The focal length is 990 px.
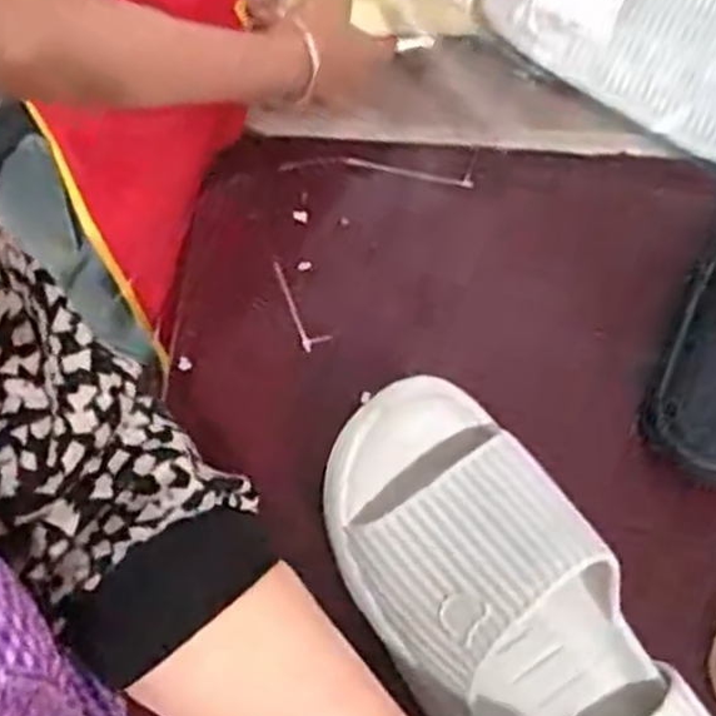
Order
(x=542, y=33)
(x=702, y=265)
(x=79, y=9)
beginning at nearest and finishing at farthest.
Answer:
(x=79, y=9) → (x=702, y=265) → (x=542, y=33)

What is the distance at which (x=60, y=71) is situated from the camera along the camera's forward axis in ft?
1.751

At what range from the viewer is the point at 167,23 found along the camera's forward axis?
1.838ft

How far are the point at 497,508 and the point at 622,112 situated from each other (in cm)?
39.6

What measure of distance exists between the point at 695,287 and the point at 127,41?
1.267 ft

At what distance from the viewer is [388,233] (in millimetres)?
712

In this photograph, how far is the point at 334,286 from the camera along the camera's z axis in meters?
0.690

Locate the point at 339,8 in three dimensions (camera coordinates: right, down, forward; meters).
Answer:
(-0.012, -0.254, 0.735)

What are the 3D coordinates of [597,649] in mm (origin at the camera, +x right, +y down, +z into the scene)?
(125, 151, 499)

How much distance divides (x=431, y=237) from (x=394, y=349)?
0.095 metres

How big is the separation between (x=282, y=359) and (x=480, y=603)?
0.902ft

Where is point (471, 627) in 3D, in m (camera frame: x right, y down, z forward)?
(0.054, 0.127, 0.456)

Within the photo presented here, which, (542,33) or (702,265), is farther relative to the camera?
(542,33)

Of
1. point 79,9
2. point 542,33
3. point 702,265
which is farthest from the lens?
point 542,33

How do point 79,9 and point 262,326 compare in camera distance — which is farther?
point 262,326

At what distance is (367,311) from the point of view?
684 mm

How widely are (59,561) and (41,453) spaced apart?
45mm

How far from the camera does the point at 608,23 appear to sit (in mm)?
729

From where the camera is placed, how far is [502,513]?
473 millimetres

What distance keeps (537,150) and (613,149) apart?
5.8 centimetres

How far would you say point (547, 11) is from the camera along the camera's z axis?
0.719 m

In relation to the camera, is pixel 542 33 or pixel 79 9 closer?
pixel 79 9

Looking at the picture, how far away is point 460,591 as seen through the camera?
462 mm
